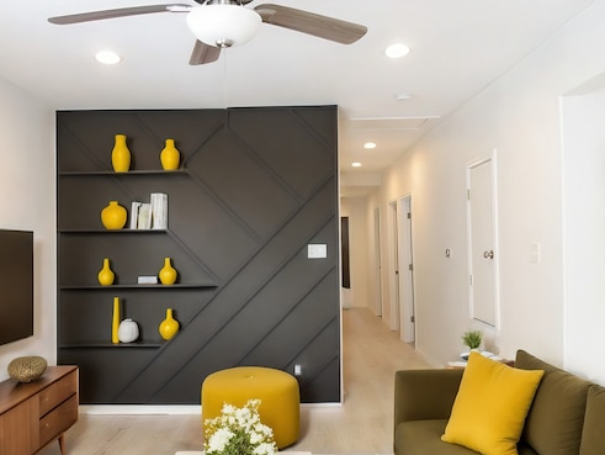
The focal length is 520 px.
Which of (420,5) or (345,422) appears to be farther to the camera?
(345,422)

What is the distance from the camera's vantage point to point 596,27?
8.95 ft

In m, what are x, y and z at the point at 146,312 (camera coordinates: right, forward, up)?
(-1.40, 4.62, -0.76)

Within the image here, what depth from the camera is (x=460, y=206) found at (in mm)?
5007

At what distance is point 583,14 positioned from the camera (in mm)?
2851

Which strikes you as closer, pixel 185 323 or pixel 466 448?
pixel 466 448

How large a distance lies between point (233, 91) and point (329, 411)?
2814mm

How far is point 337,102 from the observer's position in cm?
461

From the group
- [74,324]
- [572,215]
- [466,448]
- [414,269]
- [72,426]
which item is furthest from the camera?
[414,269]

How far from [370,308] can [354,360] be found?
517 cm

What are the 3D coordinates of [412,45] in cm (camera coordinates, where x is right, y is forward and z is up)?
(68, 330, 114)

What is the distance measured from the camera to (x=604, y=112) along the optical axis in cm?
291

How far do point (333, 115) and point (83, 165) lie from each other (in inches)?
90.2

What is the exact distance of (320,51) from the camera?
3359 mm

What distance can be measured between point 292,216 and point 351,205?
25.2ft

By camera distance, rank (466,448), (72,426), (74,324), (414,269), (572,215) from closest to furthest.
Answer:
(466,448)
(572,215)
(72,426)
(74,324)
(414,269)

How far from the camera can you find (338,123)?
197 inches

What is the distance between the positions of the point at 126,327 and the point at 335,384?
6.20 ft

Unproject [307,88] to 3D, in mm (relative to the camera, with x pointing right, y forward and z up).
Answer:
(36, 4163, 1104)

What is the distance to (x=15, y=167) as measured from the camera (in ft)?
12.7

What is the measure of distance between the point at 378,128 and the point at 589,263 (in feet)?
10.6

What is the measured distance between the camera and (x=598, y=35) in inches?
107

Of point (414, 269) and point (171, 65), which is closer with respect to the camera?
point (171, 65)
